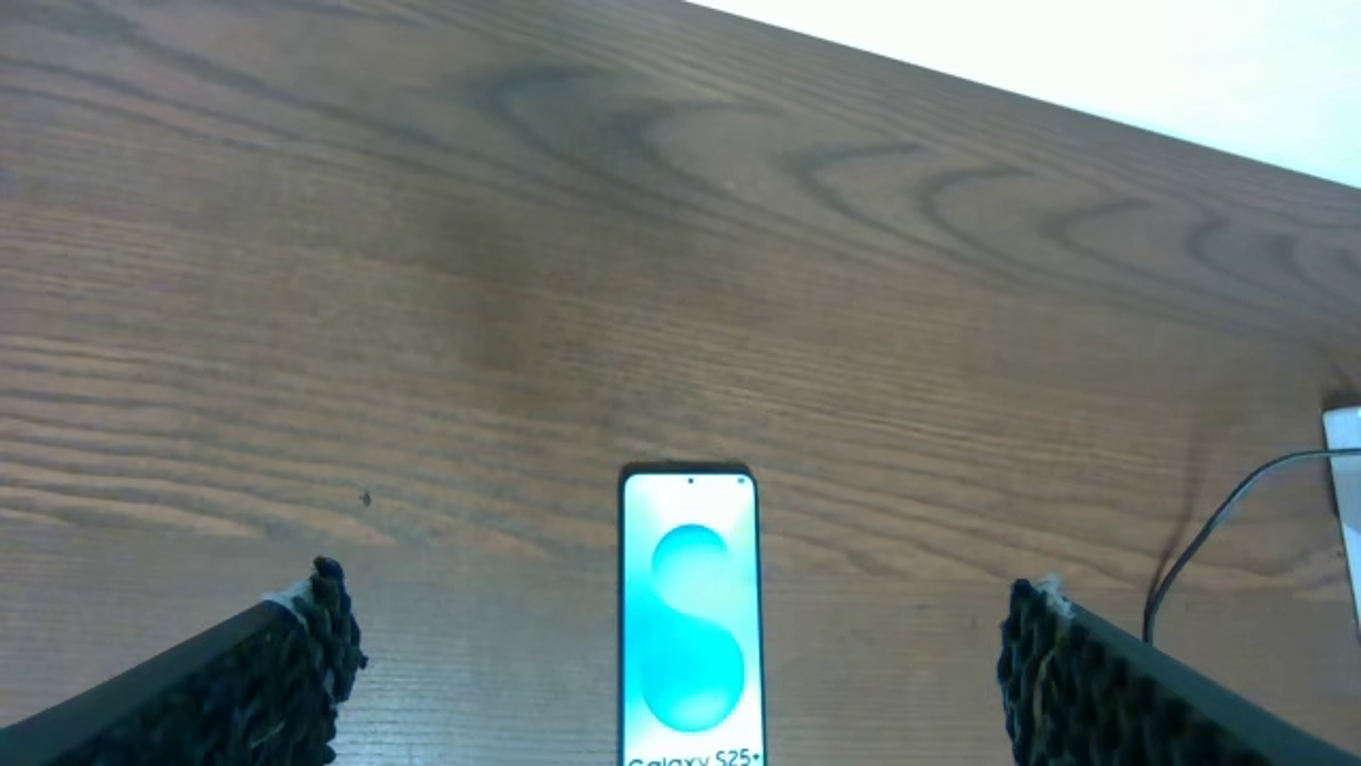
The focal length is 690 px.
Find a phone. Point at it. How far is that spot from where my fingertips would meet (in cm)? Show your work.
Where the fingertips would meet: at (679, 628), depth ≈ 9.5 cm
Phone: at (692, 658), depth ≈ 34.8 cm
Ahead = object depth - fingertip depth = 34.8 - 9.5 = 25.3 cm
Right of the fingertips ≈ 0.4 cm
Down from the fingertips ≈ 10.5 cm
Total distance = √(ahead² + right² + down²) = √(25.3² + 0.4² + 10.5²) = 27.4 cm
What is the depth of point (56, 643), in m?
0.287
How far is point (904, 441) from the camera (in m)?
0.419
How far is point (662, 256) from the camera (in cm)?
40.1
